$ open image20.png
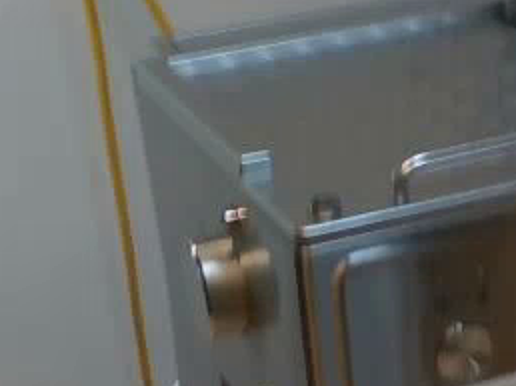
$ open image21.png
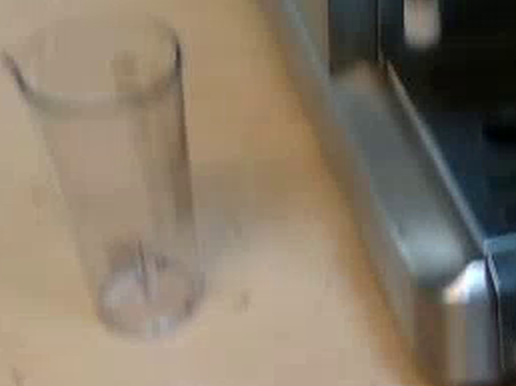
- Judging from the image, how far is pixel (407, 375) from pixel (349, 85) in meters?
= 0.11
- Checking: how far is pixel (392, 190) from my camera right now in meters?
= 0.42
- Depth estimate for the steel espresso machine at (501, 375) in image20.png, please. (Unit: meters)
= 0.37
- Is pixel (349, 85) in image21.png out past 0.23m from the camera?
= Yes.
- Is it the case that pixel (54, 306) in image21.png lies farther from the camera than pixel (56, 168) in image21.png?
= Yes.
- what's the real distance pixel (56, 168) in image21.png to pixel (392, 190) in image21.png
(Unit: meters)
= 0.12
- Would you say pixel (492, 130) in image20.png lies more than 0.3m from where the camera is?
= Yes.
